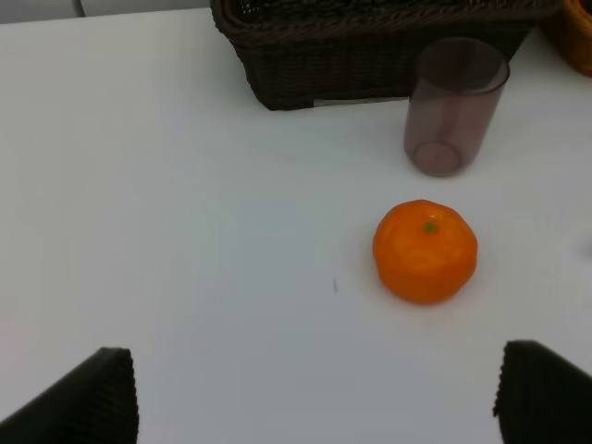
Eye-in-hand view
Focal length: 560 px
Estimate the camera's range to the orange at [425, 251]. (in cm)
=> 39.2 centimeters.
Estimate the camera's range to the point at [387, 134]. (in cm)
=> 53.0 centimeters.
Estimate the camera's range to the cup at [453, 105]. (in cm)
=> 42.9 centimeters.
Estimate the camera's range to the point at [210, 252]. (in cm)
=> 45.5 centimeters.
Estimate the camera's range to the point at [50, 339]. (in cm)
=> 41.4 centimeters.
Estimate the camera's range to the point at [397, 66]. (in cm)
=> 51.9 centimeters.
